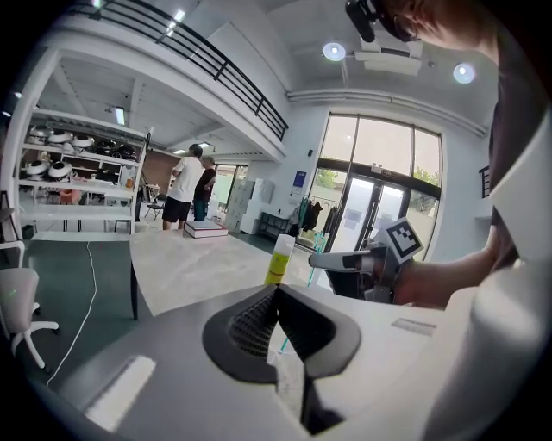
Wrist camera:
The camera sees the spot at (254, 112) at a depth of 258.9 cm.
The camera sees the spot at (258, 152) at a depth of 403.3 cm.
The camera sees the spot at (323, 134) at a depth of 333.2 cm.
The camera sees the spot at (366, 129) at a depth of 287.5 cm.
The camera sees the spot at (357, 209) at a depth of 305.3 cm.
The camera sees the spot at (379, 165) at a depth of 273.2 cm.
